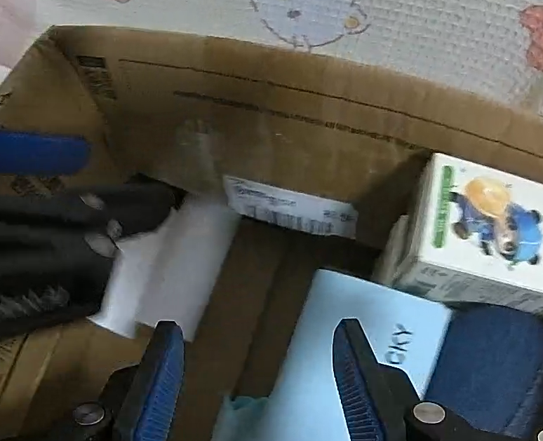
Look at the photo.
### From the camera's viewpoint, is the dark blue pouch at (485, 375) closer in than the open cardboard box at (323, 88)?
yes

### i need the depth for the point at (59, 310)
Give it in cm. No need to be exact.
9 centimeters

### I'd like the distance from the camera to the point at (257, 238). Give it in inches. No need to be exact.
12 inches

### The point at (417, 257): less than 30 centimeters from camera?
yes

